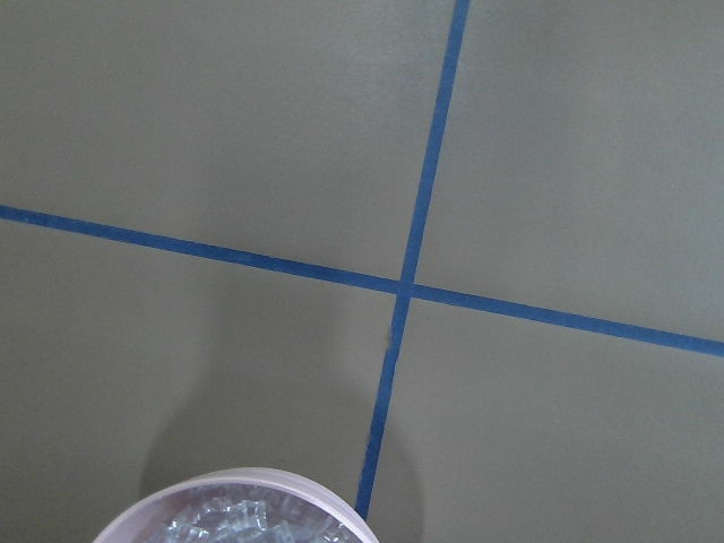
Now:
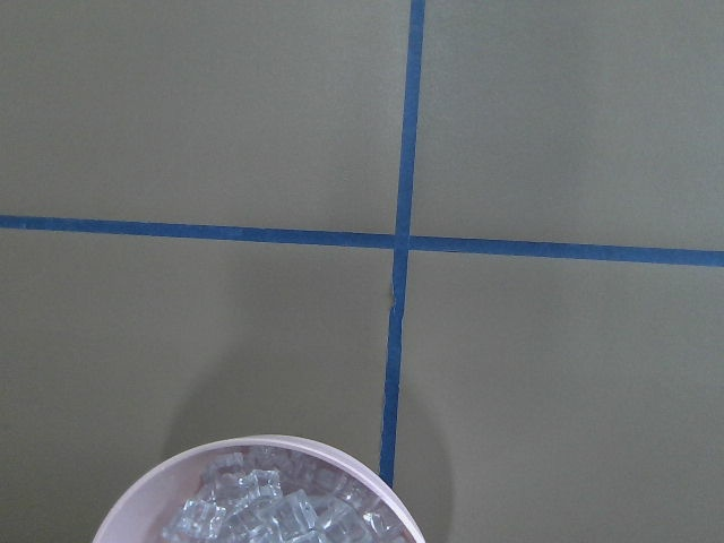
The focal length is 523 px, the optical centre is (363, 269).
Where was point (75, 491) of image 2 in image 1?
[52, 490]
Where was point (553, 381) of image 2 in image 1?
[530, 439]
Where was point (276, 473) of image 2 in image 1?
[263, 504]
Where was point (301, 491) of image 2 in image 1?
[284, 522]
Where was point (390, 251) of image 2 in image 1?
[393, 296]
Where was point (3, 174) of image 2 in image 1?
[10, 164]
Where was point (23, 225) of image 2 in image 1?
[25, 219]
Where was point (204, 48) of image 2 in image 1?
[233, 67]
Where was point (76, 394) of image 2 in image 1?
[63, 395]
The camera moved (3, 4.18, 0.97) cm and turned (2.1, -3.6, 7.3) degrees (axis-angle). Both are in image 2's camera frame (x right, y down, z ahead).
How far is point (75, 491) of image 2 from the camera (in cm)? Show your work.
Match in image 1: (52, 490)
Lens distortion: small
Corrected for the turn = (52, 490) rotated by (-2.1, 3.6, -7.3) degrees = (121, 541)
Disparity in y = 541 - 491 = 50 px
Pixels from centre = 541 - 269 = 272 px
Depth = (focal length * move down - pixels from centre * move ahead) / disparity = (523 * 4.18 - 272 * 0.97) / 50 = (2186.14 - 263.84) / 50 = 1922.3 / 50 = 38.4 cm
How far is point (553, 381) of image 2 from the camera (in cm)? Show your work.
Match in image 1: (530, 439)
Lens distortion: small
Corrected for the turn = (530, 439) rotated by (-2.1, 3.6, -7.3) degrees = (592, 439)
Disparity in y = 439 - 381 = 58 px
Pixels from centre = 439 - 269 = 170 px
Depth = (focal length * move down - pixels from centre * move ahead) / disparity = (523 * 4.18 - 170 * 0.97) / 58 = (2186.14 - 164.9) / 58 = 2021.24 / 58 = 34.8 cm
